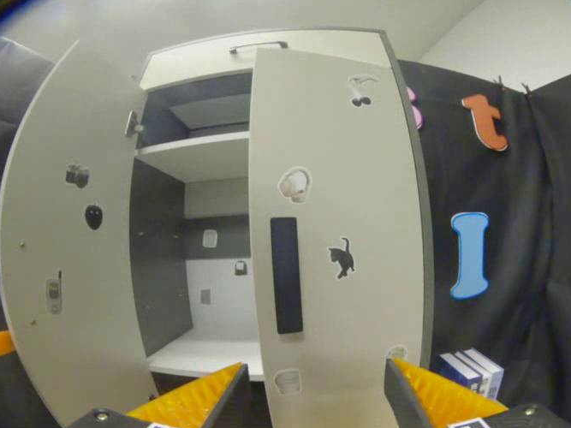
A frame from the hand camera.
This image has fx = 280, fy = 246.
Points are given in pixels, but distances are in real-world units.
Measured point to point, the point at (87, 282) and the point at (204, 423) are 0.32 m apart.
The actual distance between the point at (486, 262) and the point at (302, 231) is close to 0.77 m.
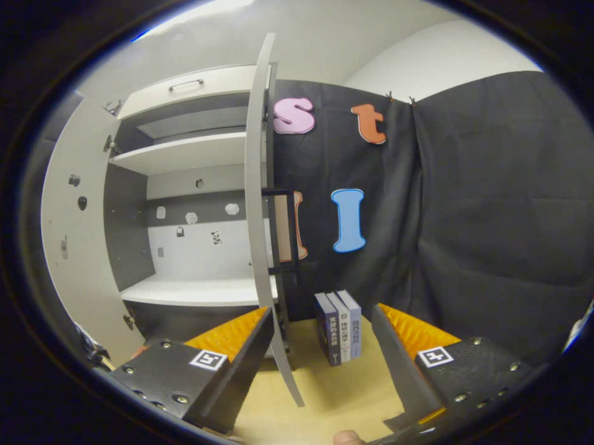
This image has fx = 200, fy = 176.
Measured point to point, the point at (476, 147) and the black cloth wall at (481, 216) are 0.35 m apart.
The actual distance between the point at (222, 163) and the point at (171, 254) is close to 0.44 m.
